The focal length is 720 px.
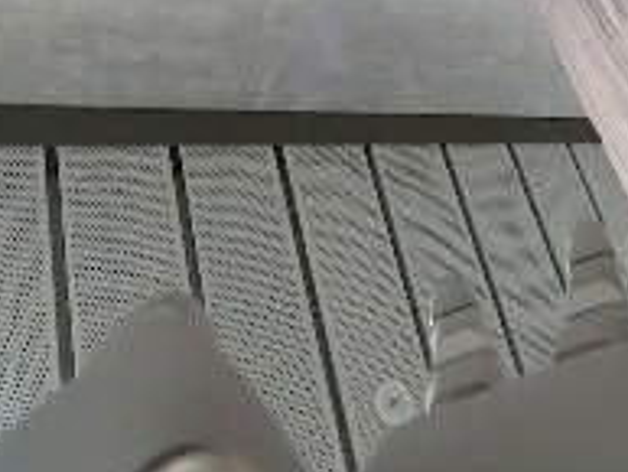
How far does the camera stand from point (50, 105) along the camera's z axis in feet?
4.517

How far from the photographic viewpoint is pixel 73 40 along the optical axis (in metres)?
1.263

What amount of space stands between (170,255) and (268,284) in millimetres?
167

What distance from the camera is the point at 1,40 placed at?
4.057 ft

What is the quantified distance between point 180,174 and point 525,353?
742 millimetres

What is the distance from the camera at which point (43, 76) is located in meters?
1.323

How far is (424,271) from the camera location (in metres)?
1.463

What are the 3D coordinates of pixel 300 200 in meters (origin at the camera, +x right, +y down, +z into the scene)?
(-0.012, -0.067, 1.443)

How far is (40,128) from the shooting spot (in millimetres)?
1348

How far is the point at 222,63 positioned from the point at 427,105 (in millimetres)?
498

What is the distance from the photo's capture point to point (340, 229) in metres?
1.441

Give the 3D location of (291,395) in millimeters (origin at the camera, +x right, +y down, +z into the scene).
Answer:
(-23, 240, 1265)

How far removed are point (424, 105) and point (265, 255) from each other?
1.738 feet

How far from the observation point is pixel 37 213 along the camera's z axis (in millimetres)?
1279

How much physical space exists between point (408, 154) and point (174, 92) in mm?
495

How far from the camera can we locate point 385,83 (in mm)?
1533

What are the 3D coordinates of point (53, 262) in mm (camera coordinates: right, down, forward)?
(-380, 31, 1251)

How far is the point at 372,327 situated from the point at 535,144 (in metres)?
0.687
